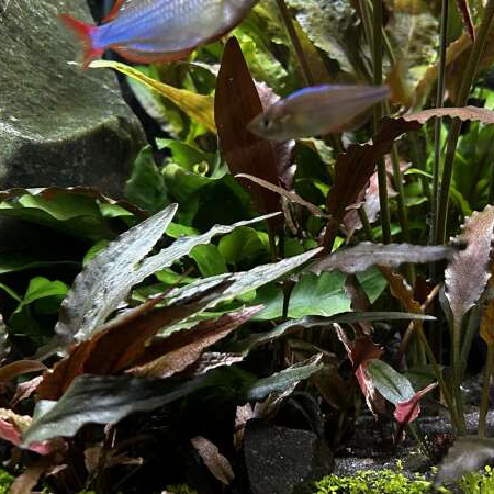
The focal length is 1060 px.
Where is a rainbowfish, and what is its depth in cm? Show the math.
Location: (316, 111)
Opposite edges: (249, 130), (390, 90)
Apparent size = √((390 - 249)² + (130 - 90)²) = 147 px
Real size ≈ 5.7 cm
Depth = focal length · real size / apparent size = 1060 · 5.7 / 147 = 41.1 cm
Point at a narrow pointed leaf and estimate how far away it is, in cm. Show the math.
Location: (379, 257)
Opposite edges: (309, 268), (453, 249)
Apparent size = √((453 - 309)² + (268 - 249)²) = 145 px
Real size ≈ 7.1 cm
Depth = focal length · real size / apparent size = 1060 · 7.1 / 145 = 51.9 cm
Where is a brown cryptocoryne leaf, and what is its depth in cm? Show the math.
Location: (243, 139)
Opposite edges: (229, 38), (276, 221)
Apparent size = √((276 - 229)² + (221 - 38)²) = 189 px
Real size ≈ 11.0 cm
Depth = focal length · real size / apparent size = 1060 · 11.0 / 189 = 61.7 cm
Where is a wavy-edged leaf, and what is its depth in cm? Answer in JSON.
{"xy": [40, 209], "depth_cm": 66.2}
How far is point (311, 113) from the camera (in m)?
0.414
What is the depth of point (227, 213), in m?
0.744
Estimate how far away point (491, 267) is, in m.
0.555
